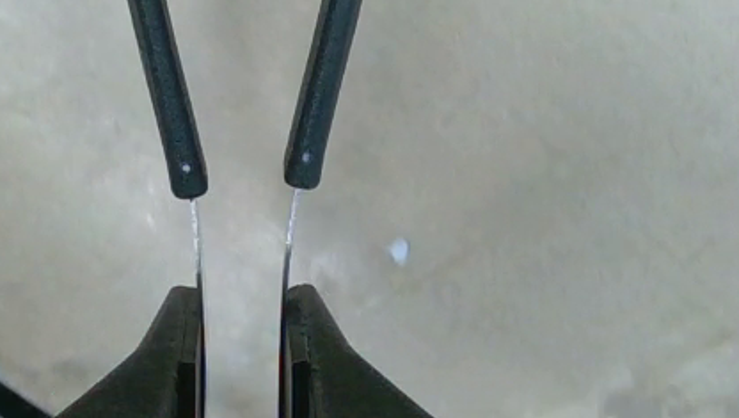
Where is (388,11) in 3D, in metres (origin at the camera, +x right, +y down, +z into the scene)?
(0.003, -0.043, 0.170)

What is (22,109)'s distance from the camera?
167mm

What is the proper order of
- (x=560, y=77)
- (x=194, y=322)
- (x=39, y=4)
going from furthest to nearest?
(x=560, y=77)
(x=39, y=4)
(x=194, y=322)

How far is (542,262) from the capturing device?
0.644 ft

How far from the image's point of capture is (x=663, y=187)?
0.193 metres

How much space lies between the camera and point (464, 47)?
0.574 feet

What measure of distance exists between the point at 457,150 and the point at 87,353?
0.348 feet

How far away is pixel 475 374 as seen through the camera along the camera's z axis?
20.6 cm

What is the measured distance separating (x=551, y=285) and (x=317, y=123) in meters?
0.085

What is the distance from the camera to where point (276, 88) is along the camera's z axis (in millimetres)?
173

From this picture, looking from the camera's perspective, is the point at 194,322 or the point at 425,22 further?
the point at 425,22

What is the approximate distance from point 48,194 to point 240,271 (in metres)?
0.050

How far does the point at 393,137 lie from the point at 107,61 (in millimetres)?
67

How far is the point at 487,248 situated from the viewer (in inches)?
7.60

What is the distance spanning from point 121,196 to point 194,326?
0.071 meters

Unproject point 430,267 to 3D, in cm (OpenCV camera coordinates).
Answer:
(1.4, 1.4, 19.3)

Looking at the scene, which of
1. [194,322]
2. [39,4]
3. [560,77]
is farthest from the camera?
[560,77]

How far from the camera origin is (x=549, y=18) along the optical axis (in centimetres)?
17.5

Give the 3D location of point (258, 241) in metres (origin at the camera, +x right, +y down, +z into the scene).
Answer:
(-0.027, 0.008, 0.186)

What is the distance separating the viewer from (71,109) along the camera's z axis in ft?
0.554

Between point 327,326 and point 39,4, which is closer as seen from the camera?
point 327,326

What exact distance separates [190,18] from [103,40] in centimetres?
2.0

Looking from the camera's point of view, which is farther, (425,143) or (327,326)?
(425,143)
